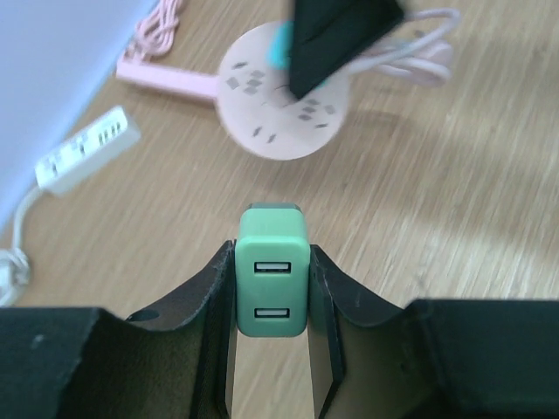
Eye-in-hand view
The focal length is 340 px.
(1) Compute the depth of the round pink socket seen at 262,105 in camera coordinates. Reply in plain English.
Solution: The depth at the round pink socket seen at 262,105 is 24.9 centimetres.
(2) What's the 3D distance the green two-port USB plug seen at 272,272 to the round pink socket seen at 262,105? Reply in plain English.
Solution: The round pink socket seen at 262,105 lies at a distance from the green two-port USB plug seen at 272,272 of about 16.3 centimetres.
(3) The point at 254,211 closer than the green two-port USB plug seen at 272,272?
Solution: Nope
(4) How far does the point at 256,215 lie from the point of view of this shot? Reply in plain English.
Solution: The z-distance from the camera to the point at 256,215 is 13.7 centimetres.
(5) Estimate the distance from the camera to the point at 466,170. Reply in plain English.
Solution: From where the picture was taken, the point at 466,170 is about 34.6 centimetres away.
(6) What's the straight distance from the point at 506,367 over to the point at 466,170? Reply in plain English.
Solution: Between the point at 506,367 and the point at 466,170, the distance is 36.1 centimetres.
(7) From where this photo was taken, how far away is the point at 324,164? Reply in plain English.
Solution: The camera sees the point at 324,164 at a depth of 39.5 centimetres.
